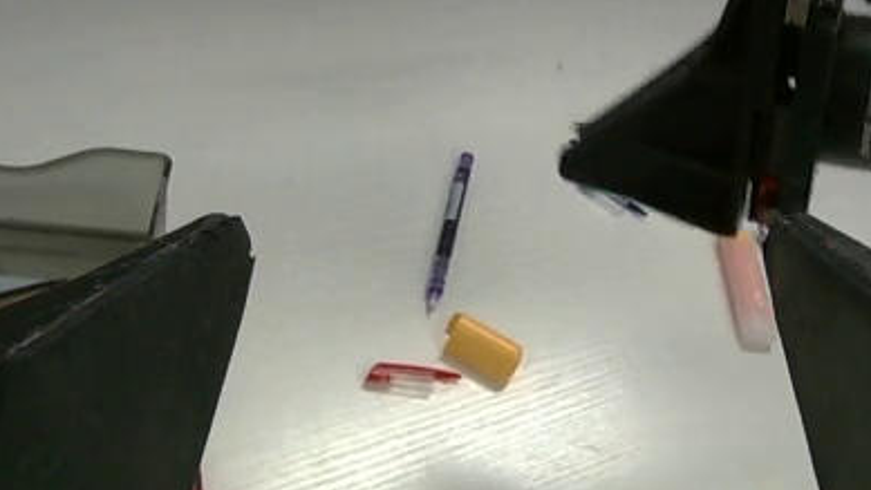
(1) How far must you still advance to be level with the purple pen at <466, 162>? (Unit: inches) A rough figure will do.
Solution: Approximately 10 in.
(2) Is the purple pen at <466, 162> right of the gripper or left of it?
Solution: Left.
